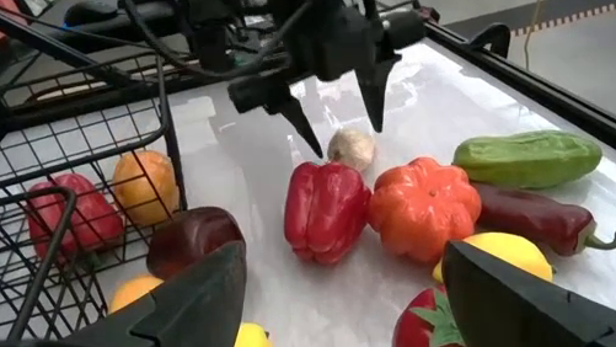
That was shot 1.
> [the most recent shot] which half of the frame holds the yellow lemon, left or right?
right
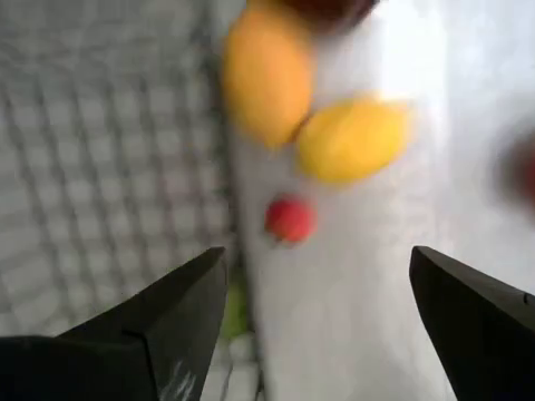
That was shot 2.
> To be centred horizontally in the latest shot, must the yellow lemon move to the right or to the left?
left
